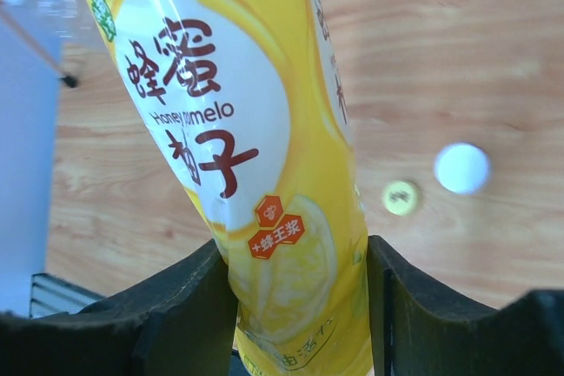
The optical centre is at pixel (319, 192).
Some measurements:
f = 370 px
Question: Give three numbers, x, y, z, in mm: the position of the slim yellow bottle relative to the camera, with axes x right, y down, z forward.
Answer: (-18, -7, 85)

